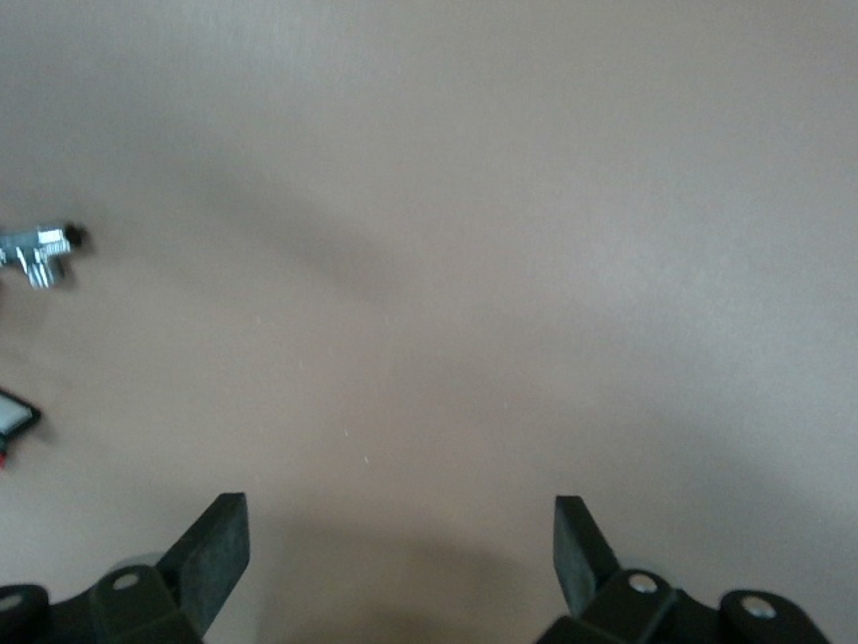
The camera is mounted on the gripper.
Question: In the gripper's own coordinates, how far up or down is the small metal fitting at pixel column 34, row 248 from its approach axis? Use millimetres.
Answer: up: 98mm

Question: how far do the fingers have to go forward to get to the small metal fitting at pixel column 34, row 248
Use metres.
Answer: 0.171m

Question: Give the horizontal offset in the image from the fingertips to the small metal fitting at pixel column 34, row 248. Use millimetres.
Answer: left: 243mm

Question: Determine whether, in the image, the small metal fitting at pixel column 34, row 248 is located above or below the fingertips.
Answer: above

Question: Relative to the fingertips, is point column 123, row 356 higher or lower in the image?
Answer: higher

